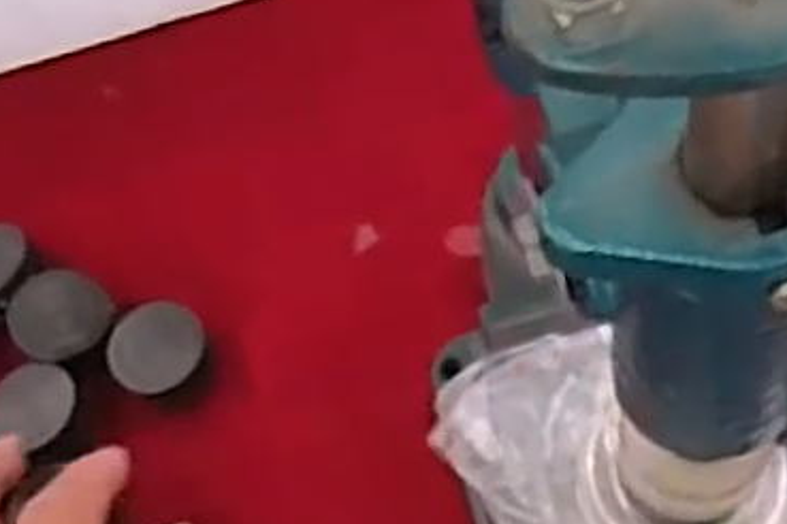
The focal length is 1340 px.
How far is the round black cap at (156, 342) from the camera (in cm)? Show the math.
Endpoints: (105, 347), (207, 347)
Actual span ≈ 3.5 cm
Apparent span = 207 - 105 = 102 px
Distance = focal length * actual span / apparent span = 1340 * 3.5 / 102 = 46.0 cm
